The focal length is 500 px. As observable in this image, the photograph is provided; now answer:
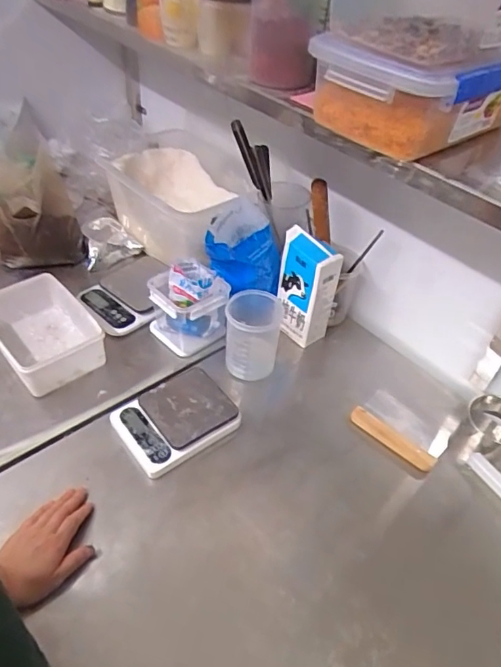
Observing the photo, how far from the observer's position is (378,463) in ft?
2.605

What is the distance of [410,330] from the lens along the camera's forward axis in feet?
3.285

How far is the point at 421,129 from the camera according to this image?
523mm

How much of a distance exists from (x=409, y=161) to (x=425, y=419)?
0.473m

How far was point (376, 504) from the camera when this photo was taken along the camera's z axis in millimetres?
743

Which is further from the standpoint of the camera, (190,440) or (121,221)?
(121,221)

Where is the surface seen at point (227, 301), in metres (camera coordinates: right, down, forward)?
(-0.039, -0.056, 0.872)

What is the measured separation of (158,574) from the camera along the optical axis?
654mm

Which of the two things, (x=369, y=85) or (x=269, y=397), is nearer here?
(x=369, y=85)

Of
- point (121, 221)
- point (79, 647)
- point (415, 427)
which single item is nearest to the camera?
point (79, 647)

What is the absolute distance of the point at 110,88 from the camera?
1.196 metres

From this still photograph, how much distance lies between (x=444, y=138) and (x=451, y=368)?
1.789 feet

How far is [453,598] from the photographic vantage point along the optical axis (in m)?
0.656

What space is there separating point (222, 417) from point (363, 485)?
238 mm

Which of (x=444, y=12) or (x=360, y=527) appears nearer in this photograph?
(x=444, y=12)

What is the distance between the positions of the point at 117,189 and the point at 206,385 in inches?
20.58

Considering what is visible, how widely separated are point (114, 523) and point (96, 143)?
755mm

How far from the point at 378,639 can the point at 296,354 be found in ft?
1.605

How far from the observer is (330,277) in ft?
2.871

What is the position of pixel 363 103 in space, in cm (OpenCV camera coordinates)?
(12.0, -24.4, 53.2)

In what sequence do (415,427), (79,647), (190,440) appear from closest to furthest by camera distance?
(79,647) < (190,440) < (415,427)

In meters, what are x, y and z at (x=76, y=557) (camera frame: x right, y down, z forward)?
(-0.224, 0.288, 0.645)

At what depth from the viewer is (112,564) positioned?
2.164ft
